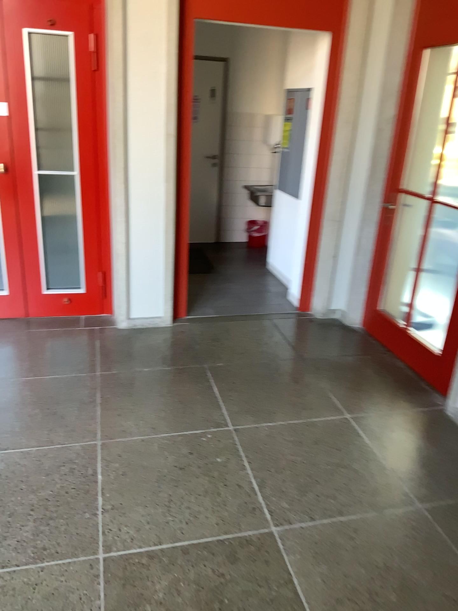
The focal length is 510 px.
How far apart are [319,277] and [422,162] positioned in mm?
1157

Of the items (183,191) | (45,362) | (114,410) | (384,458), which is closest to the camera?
(384,458)

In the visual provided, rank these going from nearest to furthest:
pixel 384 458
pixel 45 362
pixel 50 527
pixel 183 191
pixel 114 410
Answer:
pixel 50 527, pixel 384 458, pixel 114 410, pixel 45 362, pixel 183 191

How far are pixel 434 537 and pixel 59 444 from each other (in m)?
1.71

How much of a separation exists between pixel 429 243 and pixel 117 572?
8.39 ft

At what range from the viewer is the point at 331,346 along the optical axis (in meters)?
3.64

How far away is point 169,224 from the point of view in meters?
3.65

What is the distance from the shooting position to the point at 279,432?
2.65 metres

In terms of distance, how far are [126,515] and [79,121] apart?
2.59 metres

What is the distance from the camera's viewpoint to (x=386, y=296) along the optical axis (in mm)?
3754

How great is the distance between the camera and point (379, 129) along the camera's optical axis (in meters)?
3.53

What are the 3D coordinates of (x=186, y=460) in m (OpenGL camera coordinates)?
(-0.20, -0.76, -2.39)

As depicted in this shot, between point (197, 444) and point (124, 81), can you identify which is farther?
point (124, 81)

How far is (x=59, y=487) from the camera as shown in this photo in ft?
7.13

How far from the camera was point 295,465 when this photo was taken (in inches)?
94.6

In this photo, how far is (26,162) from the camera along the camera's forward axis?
135 inches

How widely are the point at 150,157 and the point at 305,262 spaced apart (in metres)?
1.49

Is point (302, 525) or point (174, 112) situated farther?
point (174, 112)

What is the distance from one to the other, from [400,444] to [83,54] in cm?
306

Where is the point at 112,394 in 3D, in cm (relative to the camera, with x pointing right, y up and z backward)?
(-66, -54, -289)

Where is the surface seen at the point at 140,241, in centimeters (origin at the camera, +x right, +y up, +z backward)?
(-62, 41, -360)

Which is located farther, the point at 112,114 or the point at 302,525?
the point at 112,114

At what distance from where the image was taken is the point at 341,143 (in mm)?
3811
